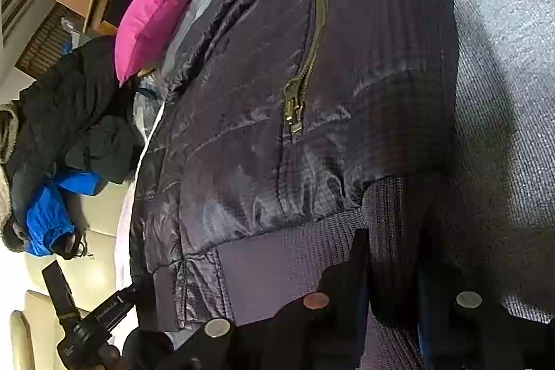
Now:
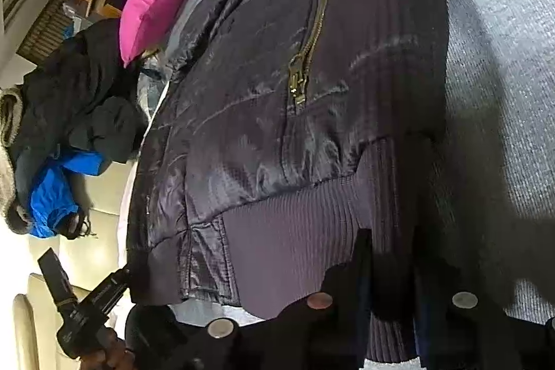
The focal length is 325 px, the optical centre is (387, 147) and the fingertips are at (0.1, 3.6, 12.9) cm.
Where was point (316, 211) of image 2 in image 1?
[319, 247]
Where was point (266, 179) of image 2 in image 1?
[263, 214]
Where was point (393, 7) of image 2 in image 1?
[397, 29]
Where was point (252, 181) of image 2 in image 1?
[249, 215]
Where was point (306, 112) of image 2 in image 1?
[304, 141]
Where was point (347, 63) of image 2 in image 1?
[349, 90]
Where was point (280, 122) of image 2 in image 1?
[276, 152]
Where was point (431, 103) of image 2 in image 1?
[440, 139]
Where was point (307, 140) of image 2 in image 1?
[306, 172]
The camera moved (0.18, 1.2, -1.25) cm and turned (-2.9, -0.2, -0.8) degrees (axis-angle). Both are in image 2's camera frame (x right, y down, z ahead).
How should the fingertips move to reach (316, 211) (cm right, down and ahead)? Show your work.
In image 1: (319, 247)
Lens distortion: too large to triangulate
Depth by eye: about 13.2 cm
Right of the camera: about -3.0 cm
Down from the camera: about 2.7 cm
Offset = (right, down, depth) - fingertips = (-3.0, 2.7, 13.2) - (0.1, 3.6, 12.9) = (-3.1, -0.9, 0.3) cm
Is that point where the fingertips would close? maybe
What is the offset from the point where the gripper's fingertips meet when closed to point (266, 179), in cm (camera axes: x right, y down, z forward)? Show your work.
In image 1: (263, 214)
Lens distortion: too large to triangulate
Depth by eye: about 14.8 cm
Right of the camera: about -5.8 cm
Down from the camera: about 1.5 cm
Offset = (right, down, depth) - fingertips = (-5.8, 1.5, 14.8) - (0.1, 3.6, 12.9) = (-5.9, -2.1, 1.9) cm
Is that point where the fingertips would close? no
